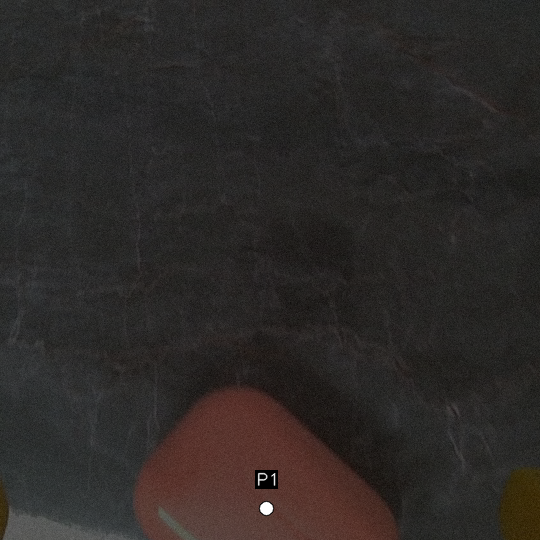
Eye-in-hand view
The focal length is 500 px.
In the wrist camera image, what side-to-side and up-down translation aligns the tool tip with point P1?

Go 0.3cm to the right and 1.4cm down.

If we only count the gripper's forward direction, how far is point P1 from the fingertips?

0.8cm forward.

